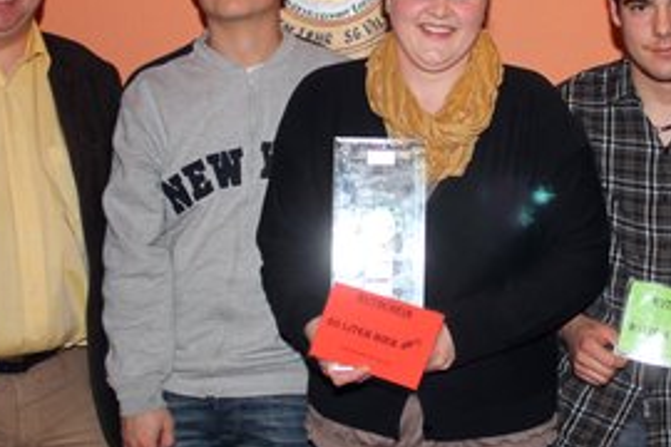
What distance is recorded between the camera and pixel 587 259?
2104 millimetres

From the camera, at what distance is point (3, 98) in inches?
97.5

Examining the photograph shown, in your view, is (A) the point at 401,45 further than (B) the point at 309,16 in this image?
No

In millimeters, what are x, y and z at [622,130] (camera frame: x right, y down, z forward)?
(564, -183, 2240)

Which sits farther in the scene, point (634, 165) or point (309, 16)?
point (309, 16)

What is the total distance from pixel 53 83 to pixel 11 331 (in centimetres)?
53

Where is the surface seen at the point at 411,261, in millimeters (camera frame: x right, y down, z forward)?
(134, 68, 2034)

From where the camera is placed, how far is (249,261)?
2.34 meters

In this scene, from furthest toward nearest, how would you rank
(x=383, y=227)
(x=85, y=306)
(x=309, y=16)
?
(x=309, y=16), (x=85, y=306), (x=383, y=227)

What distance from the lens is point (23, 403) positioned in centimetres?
247

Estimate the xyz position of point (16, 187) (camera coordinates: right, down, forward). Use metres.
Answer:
(-0.65, -0.07, 2.44)

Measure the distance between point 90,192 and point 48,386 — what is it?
0.42 metres

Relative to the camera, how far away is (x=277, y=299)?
7.11ft

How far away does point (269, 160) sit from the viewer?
2.34 m

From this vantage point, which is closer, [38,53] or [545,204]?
[545,204]

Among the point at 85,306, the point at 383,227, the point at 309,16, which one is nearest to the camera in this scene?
the point at 383,227

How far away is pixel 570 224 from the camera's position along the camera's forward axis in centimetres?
210

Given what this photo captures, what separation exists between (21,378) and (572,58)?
1610mm

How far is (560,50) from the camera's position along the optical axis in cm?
307

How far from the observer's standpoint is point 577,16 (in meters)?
3.05

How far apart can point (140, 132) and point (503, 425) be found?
92 centimetres

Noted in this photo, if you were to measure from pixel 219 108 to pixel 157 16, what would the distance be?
87 cm

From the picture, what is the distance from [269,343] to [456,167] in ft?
1.86
